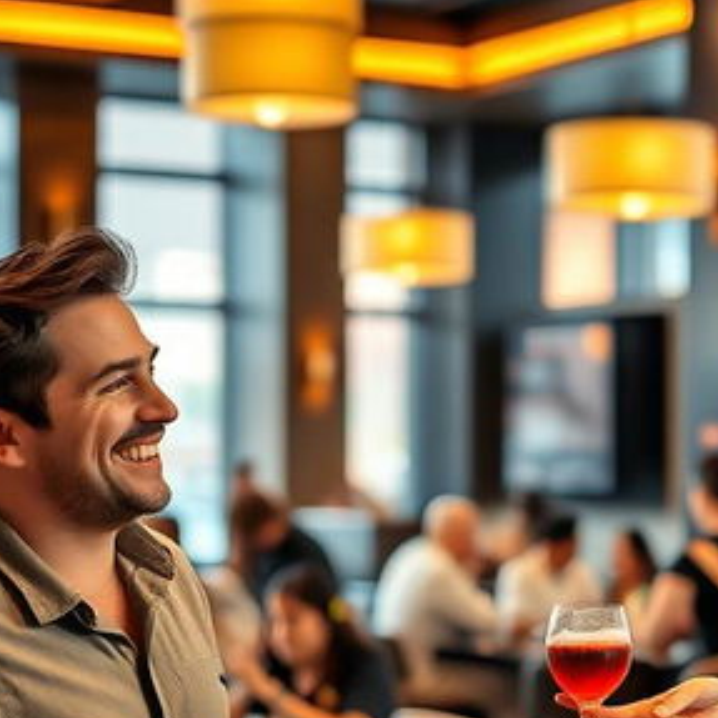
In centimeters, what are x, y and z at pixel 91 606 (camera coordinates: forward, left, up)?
(208, 25, -23)

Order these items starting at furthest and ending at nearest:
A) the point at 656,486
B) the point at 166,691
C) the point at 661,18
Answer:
the point at 656,486
the point at 661,18
the point at 166,691

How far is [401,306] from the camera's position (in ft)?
47.5

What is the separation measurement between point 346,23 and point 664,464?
7.13m

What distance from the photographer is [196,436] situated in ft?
44.3

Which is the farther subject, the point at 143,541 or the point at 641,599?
the point at 641,599

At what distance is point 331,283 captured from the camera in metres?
12.9

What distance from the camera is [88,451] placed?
208 centimetres

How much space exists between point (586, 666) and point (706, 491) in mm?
4904

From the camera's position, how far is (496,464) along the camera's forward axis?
46.9ft

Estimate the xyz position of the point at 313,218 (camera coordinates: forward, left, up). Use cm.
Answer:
(1294, 25, 80)

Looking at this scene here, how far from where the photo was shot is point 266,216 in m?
13.0

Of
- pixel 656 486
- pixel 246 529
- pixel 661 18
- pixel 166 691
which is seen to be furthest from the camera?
pixel 656 486

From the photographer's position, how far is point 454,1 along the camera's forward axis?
38.6ft

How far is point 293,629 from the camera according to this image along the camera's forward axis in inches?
210

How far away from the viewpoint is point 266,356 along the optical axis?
1295cm

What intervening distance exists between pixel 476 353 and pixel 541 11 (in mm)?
3296

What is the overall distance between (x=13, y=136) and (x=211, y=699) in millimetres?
9971

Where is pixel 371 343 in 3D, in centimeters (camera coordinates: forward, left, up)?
(1440, -8, 10)

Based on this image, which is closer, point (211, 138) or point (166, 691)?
point (166, 691)

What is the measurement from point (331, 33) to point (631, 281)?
793cm

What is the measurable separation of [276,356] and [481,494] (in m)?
2.07
